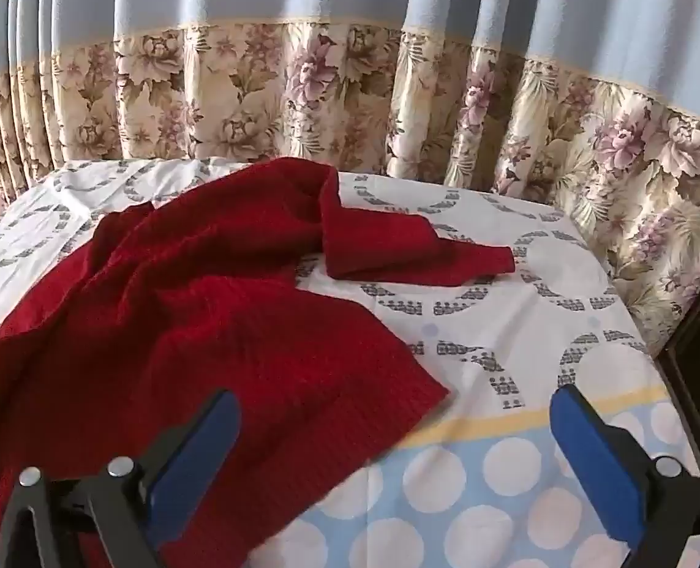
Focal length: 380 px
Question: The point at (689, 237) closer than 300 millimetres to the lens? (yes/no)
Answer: No.

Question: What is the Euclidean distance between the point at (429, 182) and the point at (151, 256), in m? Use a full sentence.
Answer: The actual distance between the point at (429, 182) and the point at (151, 256) is close to 0.555 metres.

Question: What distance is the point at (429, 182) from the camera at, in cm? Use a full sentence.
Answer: In this image, the depth of the point at (429, 182) is roughly 71.9 centimetres.

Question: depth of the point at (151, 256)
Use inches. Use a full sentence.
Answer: The point at (151, 256) sits 12.8 inches from the camera.

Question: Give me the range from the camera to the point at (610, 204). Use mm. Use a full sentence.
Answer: In this image, the depth of the point at (610, 204) is roughly 528 millimetres.

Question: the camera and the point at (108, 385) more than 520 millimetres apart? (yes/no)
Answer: No.

